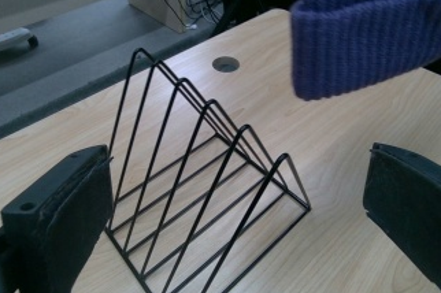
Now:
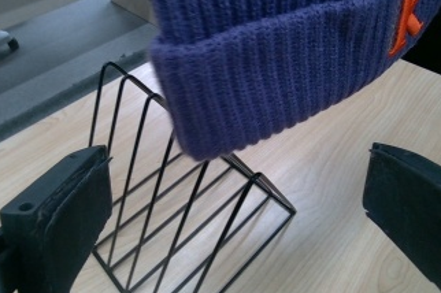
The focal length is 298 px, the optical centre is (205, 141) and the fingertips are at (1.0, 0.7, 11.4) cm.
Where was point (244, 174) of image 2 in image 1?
[260, 170]
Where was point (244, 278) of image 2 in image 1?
[258, 270]
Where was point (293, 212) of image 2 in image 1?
[308, 209]
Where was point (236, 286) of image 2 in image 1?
[249, 278]
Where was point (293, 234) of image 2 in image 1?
[308, 230]
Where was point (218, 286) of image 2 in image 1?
[231, 277]
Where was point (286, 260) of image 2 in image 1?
[300, 255]
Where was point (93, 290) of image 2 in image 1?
[109, 273]
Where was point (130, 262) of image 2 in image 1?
[147, 247]
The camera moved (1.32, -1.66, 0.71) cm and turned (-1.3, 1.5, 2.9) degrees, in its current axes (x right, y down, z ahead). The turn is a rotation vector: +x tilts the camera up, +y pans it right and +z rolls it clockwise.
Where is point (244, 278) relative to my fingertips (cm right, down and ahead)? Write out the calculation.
Match in image 1: (258, 270)
Lens distortion: small
Corrected for the turn = (258, 270) rotated by (1.3, -1.5, -2.9) degrees = (256, 259)
Shift in y = 259 - 278 = -19 px
Pixels from centre = 259 - 141 = 118 px
Depth = (focal length · move down - pixels from centre · move ahead) / shift = (298 · (-1.66) - 118 · 0.71) / (-19) = (-494.68 - 83.78) / (-19) = -578.46 / (-19) = 30.4 cm
Right of the camera = (x - centre x) · depth / focal length = (244 - 205) · 30.4 / 298 = 4.0 cm
Down from the camera = (y - centre y) · depth / focal length = (278 - 141) · 30.4 / 298 = 14.0 cm
From the fingertips = (right, down, depth) - fingertips = (4.0, 14.0, 30.4) - (1.0, 0.7, 11.4) = (3.0, 13.3, 19.0) cm
Between the fingers? no
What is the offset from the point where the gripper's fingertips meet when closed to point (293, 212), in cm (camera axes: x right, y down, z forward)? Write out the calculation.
Match in image 1: (308, 209)
Lens distortion: small
Corrected for the turn = (308, 209) rotated by (1.3, -1.5, -2.9) degrees = (302, 196)
Shift in y = 196 - 212 = -16 px
Pixels from centre = 196 - 141 = 55 px
Depth = (focal length · move down - pixels from centre · move ahead) / shift = (298 · (-1.66) - 55 · 0.71) / (-16) = (-494.68 - 39.05) / (-16) = -533.73 / (-16) = 33.4 cm
Right of the camera = (x - centre x) · depth / focal length = (293 - 205) · 33.4 / 298 = 9.9 cm
Down from the camera = (y - centre y) · depth / focal length = (212 - 141) · 33.4 / 298 = 8.0 cm
From the fingertips = (right, down, depth) - fingertips = (9.9, 8.0, 33.4) - (1.0, 0.7, 11.4) = (8.9, 7.3, 22.0) cm
Between the fingers? no
